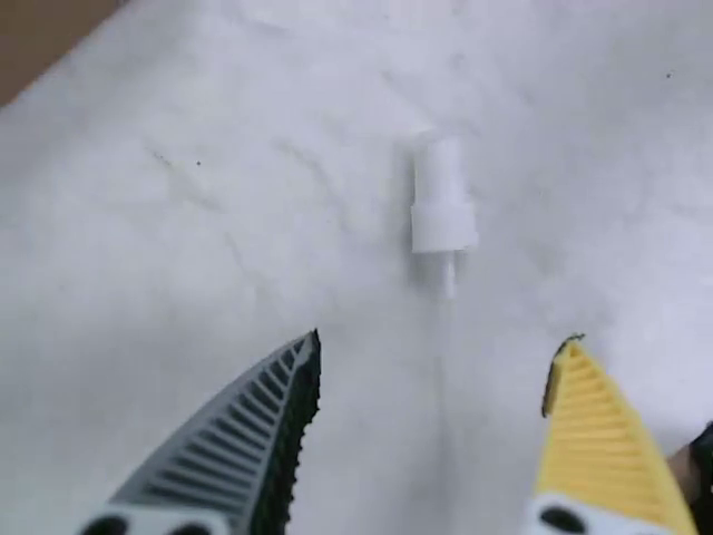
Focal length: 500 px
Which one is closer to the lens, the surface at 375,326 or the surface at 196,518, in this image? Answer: surface at 196,518
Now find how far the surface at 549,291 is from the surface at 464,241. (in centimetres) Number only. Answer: 4.4
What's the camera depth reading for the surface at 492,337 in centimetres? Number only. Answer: 19.8
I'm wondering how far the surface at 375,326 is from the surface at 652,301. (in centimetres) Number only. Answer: 11.2
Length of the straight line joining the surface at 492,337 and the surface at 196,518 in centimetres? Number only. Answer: 14.7
